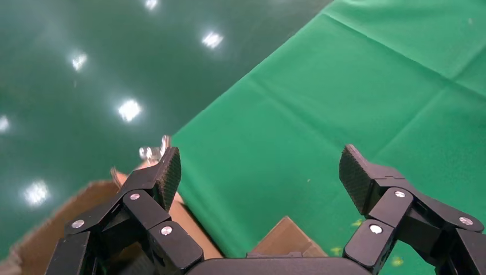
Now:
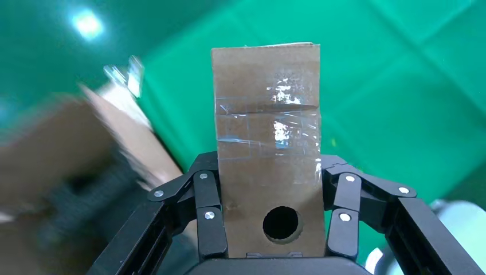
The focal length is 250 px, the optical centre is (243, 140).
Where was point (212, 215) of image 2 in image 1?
on the gripper
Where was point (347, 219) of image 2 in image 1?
on the gripper
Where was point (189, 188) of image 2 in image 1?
on the gripper
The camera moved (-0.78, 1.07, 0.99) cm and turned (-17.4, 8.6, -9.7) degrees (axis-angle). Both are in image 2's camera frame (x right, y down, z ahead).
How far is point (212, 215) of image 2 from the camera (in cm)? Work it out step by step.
Same point in image 1: it moves with the camera, so can't triangulate
Depth: about 8.7 cm
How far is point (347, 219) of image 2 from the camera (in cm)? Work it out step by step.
Same point in image 1: it moves with the camera, so can't triangulate
Depth: about 8.2 cm
